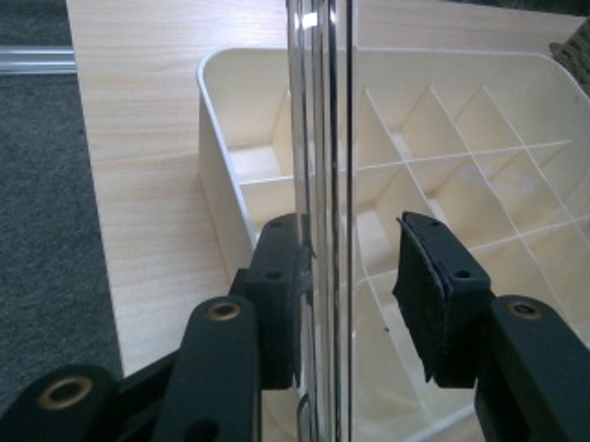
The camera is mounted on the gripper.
Any idea how far point [109, 253] is from point [305, 253]?
A. 244 millimetres B. 166 millimetres
B. 166 millimetres

Could you estimate how far point [78, 94] is from the camera?
A. 721 millimetres B. 1435 millimetres C. 1017 millimetres
C. 1017 millimetres

Given point [214, 210] and point [515, 93], return the one closer to the camera.
A. point [214, 210] B. point [515, 93]
A. point [214, 210]

Point [456, 258] is how far from the camera?
A. 35 millimetres B. 81 millimetres C. 123 millimetres D. 53 millimetres
B. 81 millimetres

From this vantage point, how far off is point [305, 253]?
A. 57 millimetres B. 87 millimetres
B. 87 millimetres

What is the depth value of point [109, 253]?
A. 107 millimetres B. 218 millimetres
B. 218 millimetres

